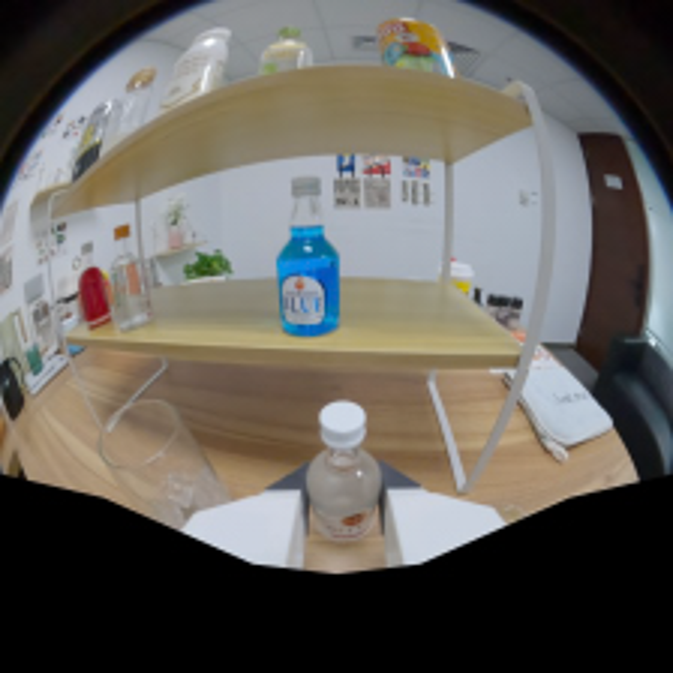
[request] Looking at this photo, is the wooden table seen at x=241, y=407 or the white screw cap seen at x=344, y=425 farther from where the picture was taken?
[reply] the wooden table
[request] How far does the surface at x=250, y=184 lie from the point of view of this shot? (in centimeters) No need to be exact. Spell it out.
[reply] one hundred seventy centimetres
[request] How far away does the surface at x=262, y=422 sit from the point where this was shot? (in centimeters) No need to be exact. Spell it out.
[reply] thirty-one centimetres
